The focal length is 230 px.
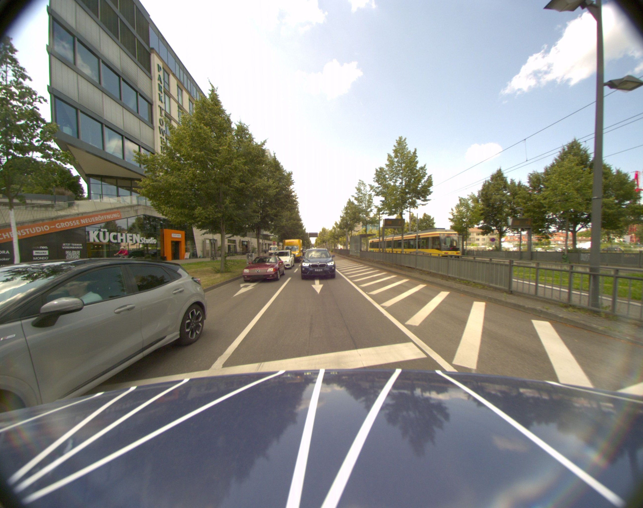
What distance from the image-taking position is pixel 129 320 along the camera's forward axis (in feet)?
8.89

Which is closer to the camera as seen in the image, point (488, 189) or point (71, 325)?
point (71, 325)

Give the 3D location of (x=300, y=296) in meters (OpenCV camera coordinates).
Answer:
(-0.81, 1.45, 8.17)

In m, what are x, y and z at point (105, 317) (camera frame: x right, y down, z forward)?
(-2.39, 0.67, 2.49)

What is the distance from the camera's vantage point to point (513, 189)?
108ft

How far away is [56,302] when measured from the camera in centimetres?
214

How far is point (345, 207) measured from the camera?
112 feet

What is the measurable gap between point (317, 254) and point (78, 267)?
20650mm

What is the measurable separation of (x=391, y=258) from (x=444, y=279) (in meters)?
6.21

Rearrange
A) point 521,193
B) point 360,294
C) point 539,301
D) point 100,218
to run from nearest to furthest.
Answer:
point 539,301 < point 360,294 < point 100,218 < point 521,193

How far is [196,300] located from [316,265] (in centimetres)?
731

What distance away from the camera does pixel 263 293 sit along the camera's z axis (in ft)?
29.5

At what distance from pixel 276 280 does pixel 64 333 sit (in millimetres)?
9588

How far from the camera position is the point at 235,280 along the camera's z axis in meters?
12.6

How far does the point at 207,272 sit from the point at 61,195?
17.1 metres

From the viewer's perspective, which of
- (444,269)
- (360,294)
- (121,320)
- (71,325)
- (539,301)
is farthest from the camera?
(444,269)

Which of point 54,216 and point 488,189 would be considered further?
point 488,189

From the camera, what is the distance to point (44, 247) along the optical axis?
53.5 feet

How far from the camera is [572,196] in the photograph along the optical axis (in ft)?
47.0

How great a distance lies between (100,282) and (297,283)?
8774 millimetres

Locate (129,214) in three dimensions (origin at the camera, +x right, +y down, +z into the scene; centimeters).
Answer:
(-1992, -428, 2328)

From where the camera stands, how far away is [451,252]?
21.5m

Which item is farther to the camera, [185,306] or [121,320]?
[185,306]
